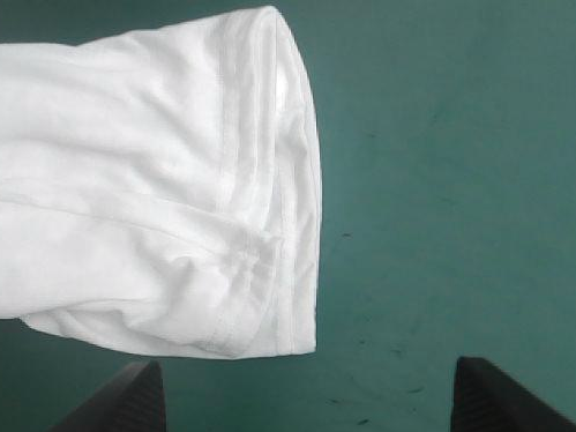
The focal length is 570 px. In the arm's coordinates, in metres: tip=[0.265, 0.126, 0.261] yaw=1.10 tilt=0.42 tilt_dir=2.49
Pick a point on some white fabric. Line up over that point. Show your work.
White fabric: pixel (125, 184)
Going straight down, the gripper lands at: (270, 327)
Error right in the image ≈ -0.076 m
Error up in the image ≈ 0.072 m
Image right, in the arm's axes = (cos(yaw), sin(yaw)) = (cos(1.10), sin(1.10)) = (0.454, 0.891)
Image up, in the arm's axes = (-sin(yaw), cos(yaw)) = (-0.891, 0.454)
Move = error right * image right + error up * image up = -0.076 * (0.454, 0.891) + 0.072 * (-0.891, 0.454) = (-0.099, -0.035) m
Target = tip + move = (0.265, 0.126) + (-0.099, -0.035) = (0.166, 0.091) m
Length of the move = sqrt((-0.099)^2 + (-0.035)^2) = 0.105 m
Lined up before the move (within 0.02 m)? 0.105 >= 0.02, so no
